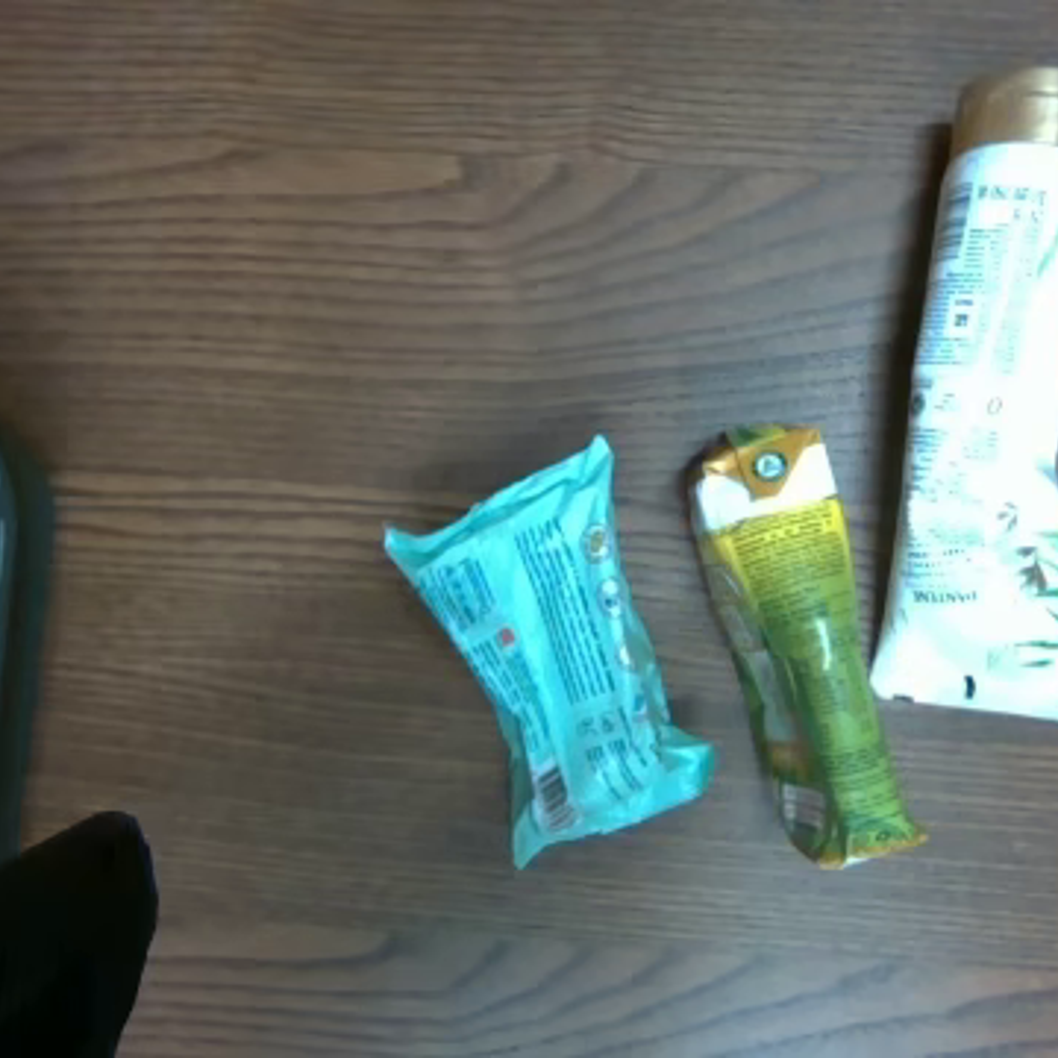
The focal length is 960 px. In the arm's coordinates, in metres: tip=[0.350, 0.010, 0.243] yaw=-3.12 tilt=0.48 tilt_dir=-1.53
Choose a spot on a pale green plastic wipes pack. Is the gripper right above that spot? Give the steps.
Pale green plastic wipes pack: at (518, 574)
Where the gripper would land: (639, 651)
Error right in the image ≈ -0.039 m
Error up in the image ≈ 0.025 m
Image right, in the arm's axes = (cos(yaw), sin(yaw)) = (cos(-3.12), sin(-3.12)) = (-1.000, -0.022)
Image up, in the arm's axes = (-sin(yaw), cos(yaw)) = (0.022, -1.000)
Move = error right × image right + error up × image up = -0.039 × (-1.000, -0.022) + 0.025 × (0.022, -1.000) = (0.040, -0.024) m
New position = tip + move = (0.350, 0.010) + (0.040, -0.024) = (0.390, -0.014) m
Distance to move = √(0.040² + (-0.024)²) = 0.047 m
Lined up (within 0.02 m)? 0.047 ≥ 0.02, so no
